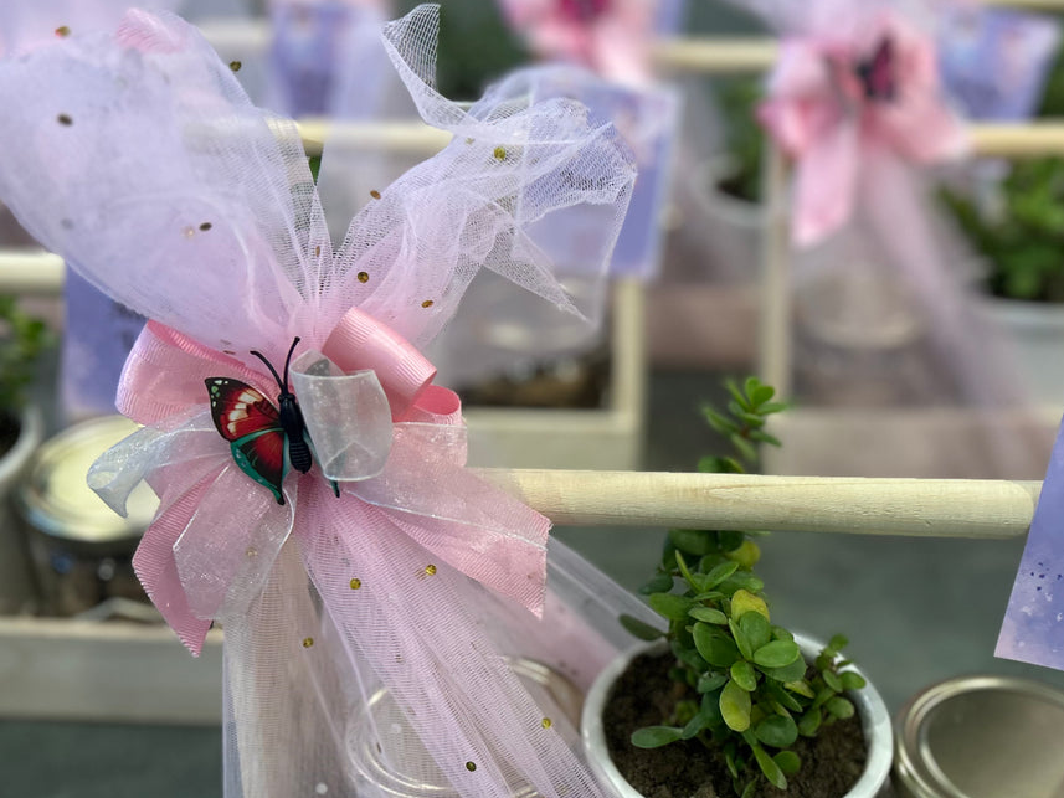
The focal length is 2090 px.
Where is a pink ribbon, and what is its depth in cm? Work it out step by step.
Location: (247, 518)
Opposite edges: (96, 464), (548, 525)
Size in pixels = √((548 − 96)² + (525 − 464)²) = 456 px
Real size ≈ 11.7 cm
Distance from the camera = focal length × real size ÷ size in pixels = 2090 × 11.7 ÷ 456 = 53.6 cm
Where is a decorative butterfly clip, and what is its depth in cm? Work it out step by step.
Location: (263, 426)
Opposite edges: (252, 351), (286, 502)
Size in pixels = √((286 − 252)² + (502 − 351)²) = 155 px
Real size ≈ 3.9 cm
Distance from the camera = focal length × real size ÷ size in pixels = 2090 × 3.9 ÷ 155 = 52.6 cm
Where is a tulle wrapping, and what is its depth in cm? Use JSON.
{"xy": [369, 569], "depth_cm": 54.0}
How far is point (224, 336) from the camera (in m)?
0.517
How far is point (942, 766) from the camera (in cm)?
60.2
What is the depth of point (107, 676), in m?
0.715
